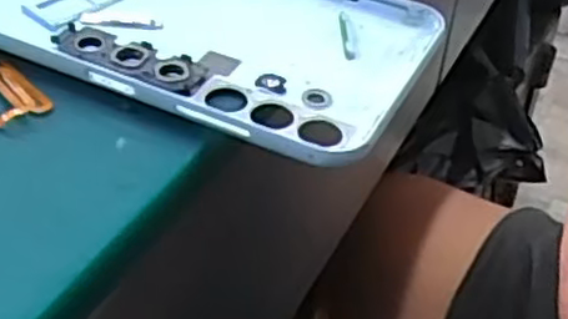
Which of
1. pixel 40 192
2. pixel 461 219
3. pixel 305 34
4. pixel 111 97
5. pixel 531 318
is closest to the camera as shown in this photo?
pixel 40 192

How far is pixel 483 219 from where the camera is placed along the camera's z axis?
23.44 inches

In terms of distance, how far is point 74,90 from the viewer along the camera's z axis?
0.22 meters

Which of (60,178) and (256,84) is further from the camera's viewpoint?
(256,84)

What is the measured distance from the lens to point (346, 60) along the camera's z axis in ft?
0.78

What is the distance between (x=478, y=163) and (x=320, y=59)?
550mm

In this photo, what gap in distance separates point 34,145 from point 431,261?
0.40 m

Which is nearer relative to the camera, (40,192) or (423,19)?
(40,192)

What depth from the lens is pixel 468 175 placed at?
2.495 ft

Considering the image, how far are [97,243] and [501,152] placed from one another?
0.63m

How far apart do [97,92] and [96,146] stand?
0.02 meters

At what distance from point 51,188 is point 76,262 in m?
0.03

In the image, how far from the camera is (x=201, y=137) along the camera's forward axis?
0.691 feet

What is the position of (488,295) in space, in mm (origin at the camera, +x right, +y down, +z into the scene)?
(120, 80, 524)

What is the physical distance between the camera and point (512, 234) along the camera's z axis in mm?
541

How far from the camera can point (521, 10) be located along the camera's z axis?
1.00 metres

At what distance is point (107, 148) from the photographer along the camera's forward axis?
0.21 meters

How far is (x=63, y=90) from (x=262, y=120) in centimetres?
5.4

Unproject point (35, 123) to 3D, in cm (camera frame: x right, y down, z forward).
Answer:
(-6.2, -0.9, 21.3)

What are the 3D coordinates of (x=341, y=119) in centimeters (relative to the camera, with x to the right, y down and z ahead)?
(1.4, -1.0, 21.7)

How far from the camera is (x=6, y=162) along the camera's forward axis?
0.20 meters

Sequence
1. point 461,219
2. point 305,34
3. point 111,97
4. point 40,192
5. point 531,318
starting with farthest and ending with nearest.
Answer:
1. point 461,219
2. point 531,318
3. point 305,34
4. point 111,97
5. point 40,192

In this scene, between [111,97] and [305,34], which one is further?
[305,34]
